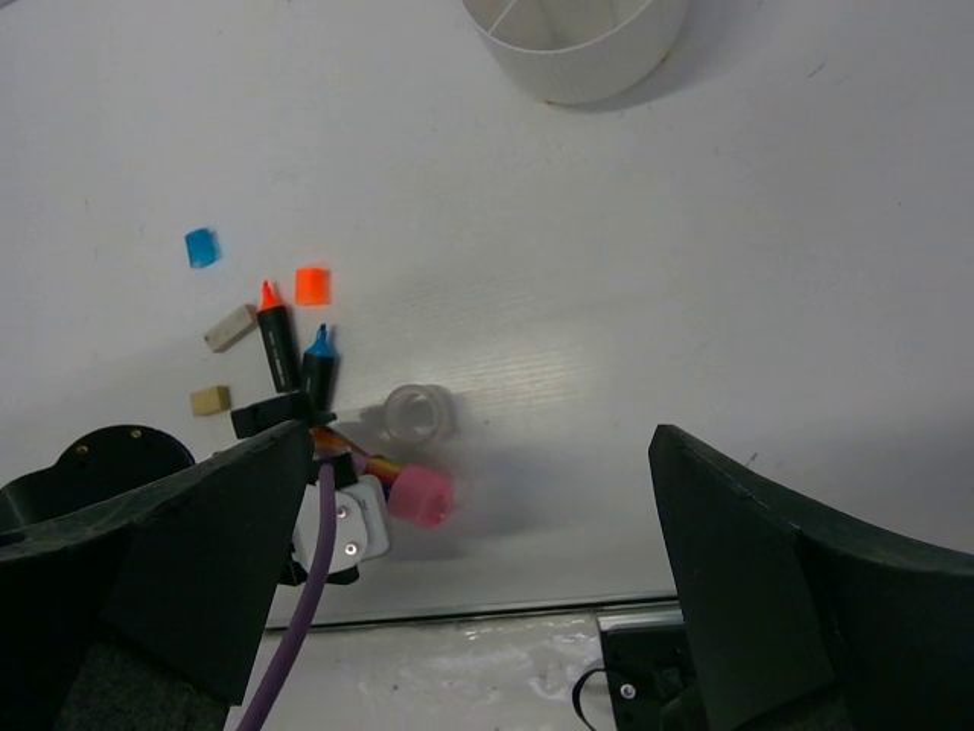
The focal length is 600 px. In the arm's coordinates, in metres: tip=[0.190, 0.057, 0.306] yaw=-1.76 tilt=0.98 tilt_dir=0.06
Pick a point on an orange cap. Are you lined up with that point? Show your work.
Orange cap: at (312, 280)
Going straight down, the gripper lands at: (635, 414)
Offset right in the picture ≈ -0.268 m
Offset up in the picture ≈ 0.111 m
Picture right, in the arm's axes = (cos(yaw), sin(yaw)) = (cos(-1.76), sin(-1.76)) = (-0.188, -0.982)
Picture up, in the arm's axes = (-sin(yaw), cos(yaw)) = (0.982, -0.188)
Move = offset right * picture right + offset up * picture up = -0.268 * (-0.188, -0.982) + 0.111 * (0.982, -0.188) = (0.159, 0.242) m
Target = tip + move = (0.190, 0.057) + (0.159, 0.242) = (0.349, 0.299) m
Length of the move = sqrt(0.159^2 + 0.242^2) = 0.290 m
Lined up (within 0.02 m)? 0.290 >= 0.02, so no
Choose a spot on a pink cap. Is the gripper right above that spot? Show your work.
Pink cap: at (420, 495)
Going straight down, the gripper lands at: (635, 414)
Offset right in the picture ≈ -0.149 m
Offset up in the picture ≈ -0.059 m
Picture right, in the arm's axes = (cos(yaw), sin(yaw)) = (cos(-1.76), sin(-1.76)) = (-0.188, -0.982)
Picture up, in the arm's axes = (-sin(yaw), cos(yaw)) = (0.982, -0.188)
Move = offset right * picture right + offset up * picture up = -0.149 * (-0.188, -0.982) + (-0.059) * (0.982, -0.188) = (-0.030, 0.157) m
Target = tip + move = (0.190, 0.057) + (-0.030, 0.157) = (0.160, 0.214) m
Length of the move = sqrt((-0.030)^2 + 0.157^2) = 0.160 m
Lined up (within 0.02 m)? 0.160 >= 0.02, so no
